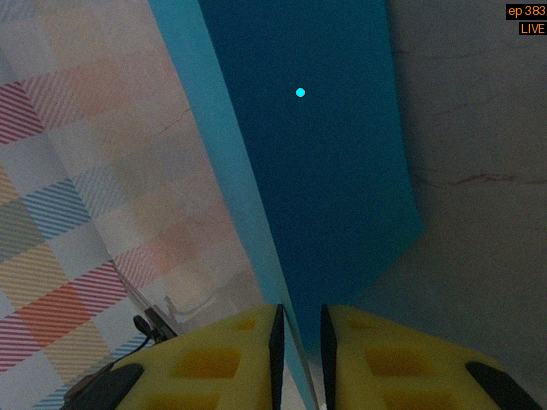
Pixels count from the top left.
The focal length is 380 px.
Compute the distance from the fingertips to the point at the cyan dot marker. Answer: 58 mm.
